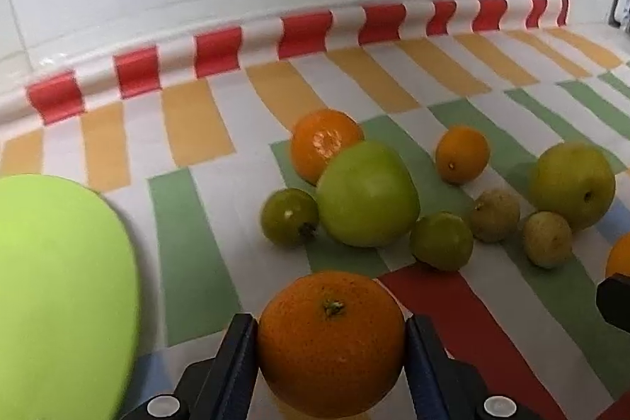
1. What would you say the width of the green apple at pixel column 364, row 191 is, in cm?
About 4.4 cm.
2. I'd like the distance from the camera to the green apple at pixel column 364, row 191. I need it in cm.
About 18.5 cm.
